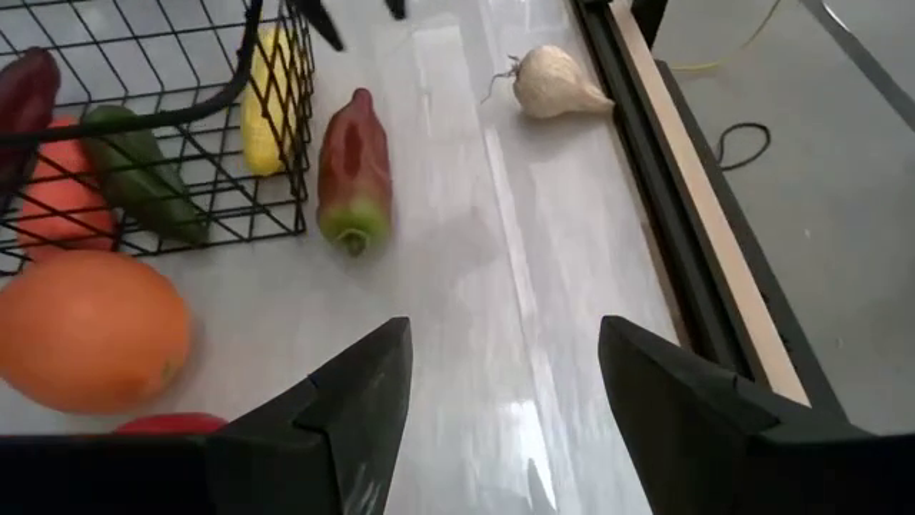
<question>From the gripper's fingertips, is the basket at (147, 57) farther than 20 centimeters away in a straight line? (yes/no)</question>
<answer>yes</answer>
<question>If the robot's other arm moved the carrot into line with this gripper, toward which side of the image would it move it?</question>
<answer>right</answer>
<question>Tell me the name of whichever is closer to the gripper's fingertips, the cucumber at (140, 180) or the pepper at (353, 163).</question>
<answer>the pepper</answer>
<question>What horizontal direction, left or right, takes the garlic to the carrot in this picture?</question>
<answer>left</answer>
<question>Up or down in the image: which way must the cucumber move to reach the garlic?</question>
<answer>up</answer>
